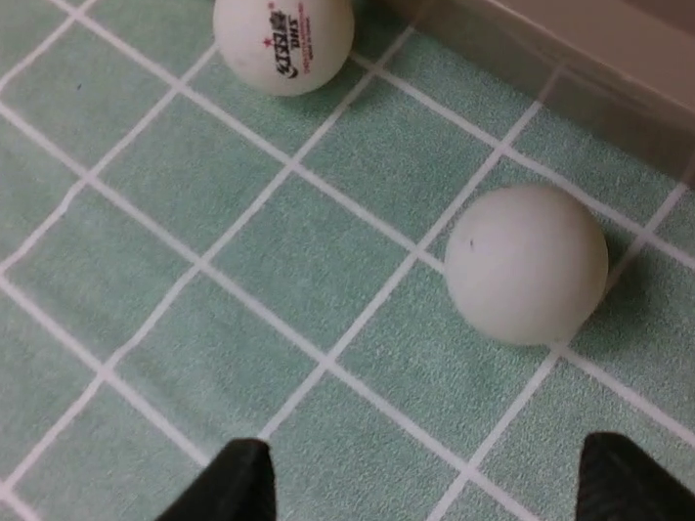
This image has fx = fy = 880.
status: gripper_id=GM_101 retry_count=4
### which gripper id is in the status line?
GM_101

### Next: the logo ball @ <282, 21> or the plain ball @ <526, 263>, which is closer to the camera? Tell me briefly.
The plain ball, I think.

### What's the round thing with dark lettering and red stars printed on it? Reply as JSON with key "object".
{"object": "table tennis ball"}

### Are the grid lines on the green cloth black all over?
No, the lines are white.

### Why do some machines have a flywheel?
A flywheel stores rotational energy, which helps keep the machine's speed steady.

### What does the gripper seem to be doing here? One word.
Grasping

